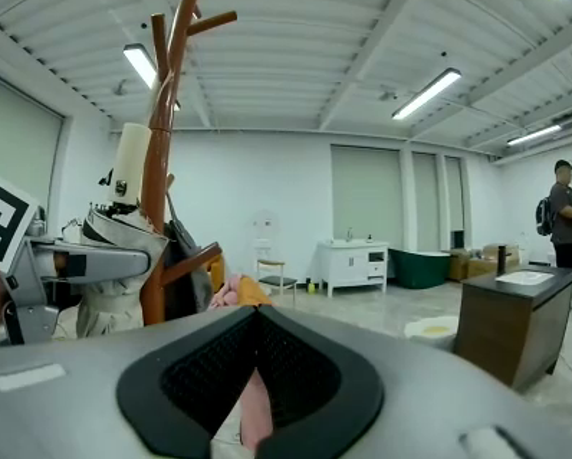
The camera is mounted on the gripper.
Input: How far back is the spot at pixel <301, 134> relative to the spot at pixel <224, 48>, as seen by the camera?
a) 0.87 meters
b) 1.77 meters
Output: b
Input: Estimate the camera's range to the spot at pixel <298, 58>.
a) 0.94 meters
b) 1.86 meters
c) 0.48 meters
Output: b
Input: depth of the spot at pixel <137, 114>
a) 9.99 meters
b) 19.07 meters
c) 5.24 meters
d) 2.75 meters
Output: d
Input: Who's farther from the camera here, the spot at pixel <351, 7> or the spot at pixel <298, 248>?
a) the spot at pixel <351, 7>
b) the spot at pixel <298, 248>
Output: b
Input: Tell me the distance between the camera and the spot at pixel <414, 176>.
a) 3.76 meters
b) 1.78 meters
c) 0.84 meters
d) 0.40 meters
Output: a
